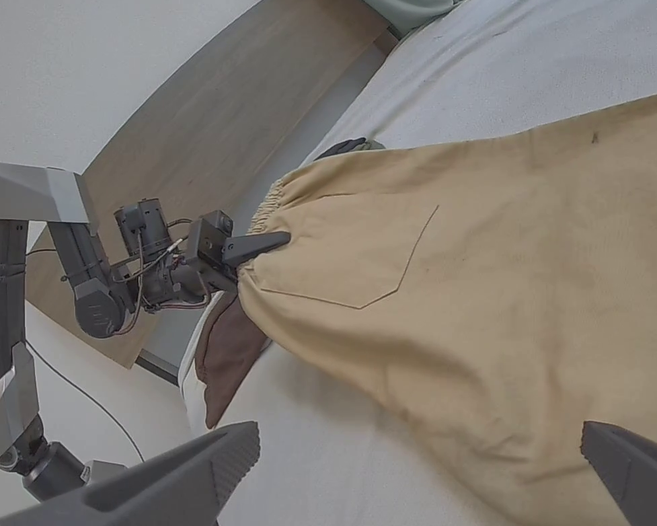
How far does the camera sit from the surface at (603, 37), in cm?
about 25 cm
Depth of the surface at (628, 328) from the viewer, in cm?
about 12 cm
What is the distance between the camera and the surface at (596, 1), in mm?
about 303 mm
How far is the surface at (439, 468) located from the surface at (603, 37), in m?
about 0.44 m
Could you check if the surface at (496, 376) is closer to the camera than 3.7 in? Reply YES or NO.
NO
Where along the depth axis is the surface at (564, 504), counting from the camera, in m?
about 0.11 m
